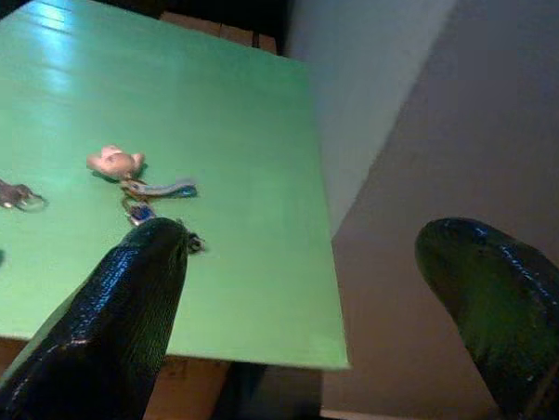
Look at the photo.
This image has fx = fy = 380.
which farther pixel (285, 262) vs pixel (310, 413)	pixel (310, 413)
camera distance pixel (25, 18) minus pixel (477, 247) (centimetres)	45.2
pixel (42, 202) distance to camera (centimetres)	33.3
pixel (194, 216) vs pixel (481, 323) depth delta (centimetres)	29.1
